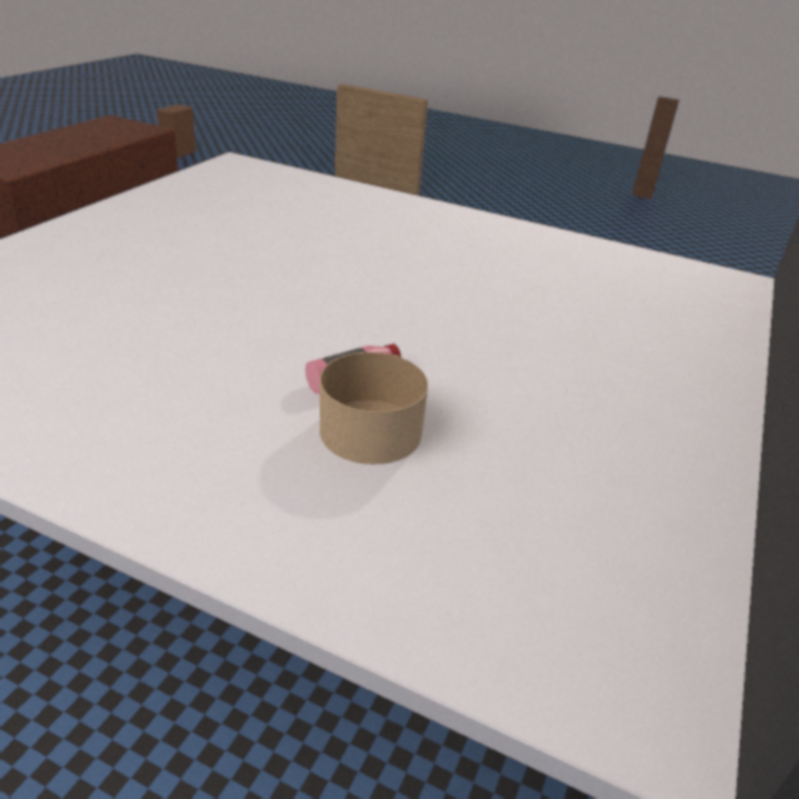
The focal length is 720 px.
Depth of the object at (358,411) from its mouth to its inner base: 7 cm
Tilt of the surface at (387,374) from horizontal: 90 degrees
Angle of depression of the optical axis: 35 degrees
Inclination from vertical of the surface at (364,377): 0 degrees
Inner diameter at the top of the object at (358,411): 12 cm
